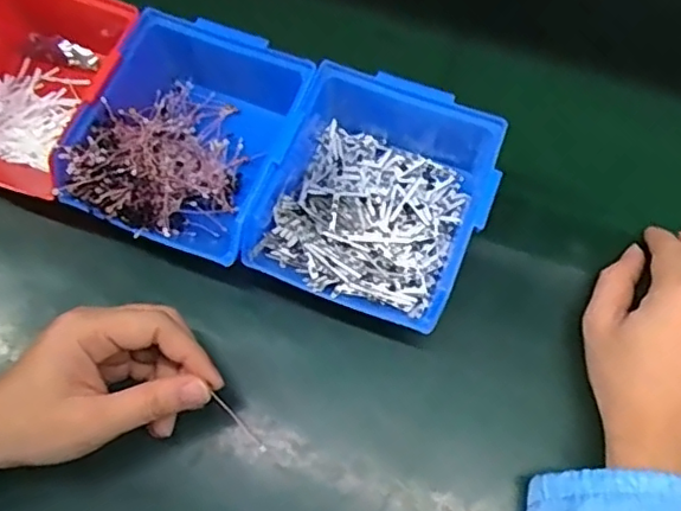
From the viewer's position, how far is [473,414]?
0.409 metres

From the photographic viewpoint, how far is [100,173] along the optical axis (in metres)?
0.405

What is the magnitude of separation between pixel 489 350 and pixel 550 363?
0.037 m

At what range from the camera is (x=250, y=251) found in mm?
397

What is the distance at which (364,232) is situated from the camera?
0.415 metres

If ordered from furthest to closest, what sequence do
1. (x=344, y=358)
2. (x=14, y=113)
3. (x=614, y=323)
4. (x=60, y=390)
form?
1. (x=14, y=113)
2. (x=344, y=358)
3. (x=614, y=323)
4. (x=60, y=390)

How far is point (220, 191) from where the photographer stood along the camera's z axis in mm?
442

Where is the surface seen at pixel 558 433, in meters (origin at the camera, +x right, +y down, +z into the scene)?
(0.130, 0.106, 0.396)

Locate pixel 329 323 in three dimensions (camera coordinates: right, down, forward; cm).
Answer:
(-0.7, 4.4, 42.9)

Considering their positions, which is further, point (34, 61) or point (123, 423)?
point (34, 61)

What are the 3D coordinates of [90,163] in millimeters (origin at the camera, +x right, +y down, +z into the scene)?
(-152, -56, 403)

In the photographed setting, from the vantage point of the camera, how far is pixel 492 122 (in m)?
0.401

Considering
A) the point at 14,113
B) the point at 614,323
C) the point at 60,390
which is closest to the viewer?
the point at 60,390

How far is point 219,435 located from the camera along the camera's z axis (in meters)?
0.406

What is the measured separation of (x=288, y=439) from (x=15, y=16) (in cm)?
35.0

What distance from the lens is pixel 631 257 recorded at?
1.373 ft

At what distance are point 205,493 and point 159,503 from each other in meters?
0.028

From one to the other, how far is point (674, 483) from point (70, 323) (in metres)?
0.322

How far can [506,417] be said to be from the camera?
0.406m

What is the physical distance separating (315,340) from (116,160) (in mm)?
168

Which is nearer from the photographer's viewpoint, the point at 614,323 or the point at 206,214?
the point at 614,323

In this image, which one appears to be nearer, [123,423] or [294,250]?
[123,423]

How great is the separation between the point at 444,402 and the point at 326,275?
0.109m
